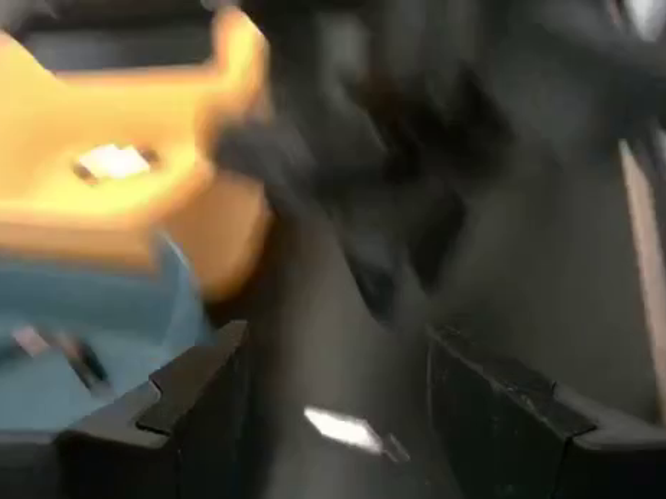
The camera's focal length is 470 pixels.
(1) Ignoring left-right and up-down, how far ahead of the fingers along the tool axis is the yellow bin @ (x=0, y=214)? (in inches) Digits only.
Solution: 5.8
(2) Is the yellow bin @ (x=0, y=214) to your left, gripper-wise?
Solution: Yes
